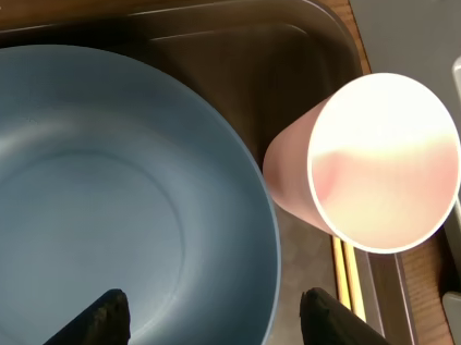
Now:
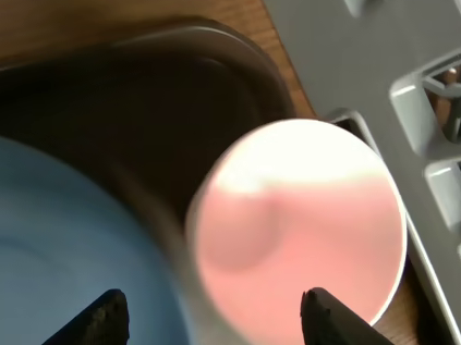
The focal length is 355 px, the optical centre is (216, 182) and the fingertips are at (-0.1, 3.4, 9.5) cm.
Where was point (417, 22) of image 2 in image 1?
out of view
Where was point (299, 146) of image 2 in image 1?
[386, 98]
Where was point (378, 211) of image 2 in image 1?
[438, 167]
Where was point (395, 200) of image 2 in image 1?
[456, 158]
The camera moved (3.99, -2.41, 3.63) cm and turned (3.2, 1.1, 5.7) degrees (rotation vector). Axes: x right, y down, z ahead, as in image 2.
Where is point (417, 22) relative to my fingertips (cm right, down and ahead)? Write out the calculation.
Same point in image 1: out of view, so can't triangulate
Depth by eye ≈ 13.5 cm
Right of the camera ≈ 7.8 cm
Down from the camera ≈ -6.2 cm
Offset = (right, down, depth) - fingertips = (7.8, -6.2, 13.5) - (-0.1, 3.4, 9.5) = (7.9, -9.6, 4.0) cm
Between the fingers? no
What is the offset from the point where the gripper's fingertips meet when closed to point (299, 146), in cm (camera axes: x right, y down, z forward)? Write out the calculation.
Same point in image 1: (386, 98)
Lens distortion: small
Corrected for the turn = (386, 98) rotated by (-3.2, -1.1, -5.7) degrees = (368, 104)
Disparity in x = 368 - 299 = 69 px
Pixels from centre = 368 - 216 = 152 px
Depth = (focal length · move right - pixels from centre · move ahead) / disparity = (355 · 3.99 - 152 · 3.63) / 69 = (1416.45 - 551.76) / 69 = 864.69 / 69 = 12.5 cm
Right of the camera = (x - centre x) · depth / focal length = (299 - 216) · 12.5 / 355 = 2.9 cm
Down from the camera = (y - centre y) · depth / focal length = (146 - 182) · 12.5 / 355 = -1.3 cm
Offset = (right, down, depth) - fingertips = (2.9, -1.3, 12.5) - (-0.1, 3.4, 9.5) = (3.0, -4.7, 3.0) cm
Between the fingers? no
